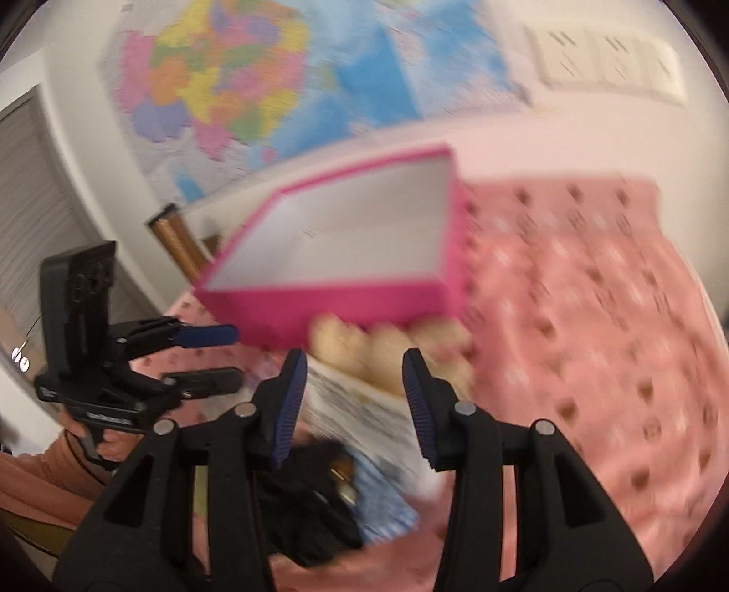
Camera-to-wall map seen at (255, 87) range? Reply in plain English. Answer: Looks like 353 millimeters.
Determine the distance from the wall map seen at (255, 87) to the point at (241, 307). Reply in plain English. Answer: The distance is about 360 millimeters.
Does the point at (119, 278) lie beyond 800 millimeters of the camera? (Y/N) Answer: Y
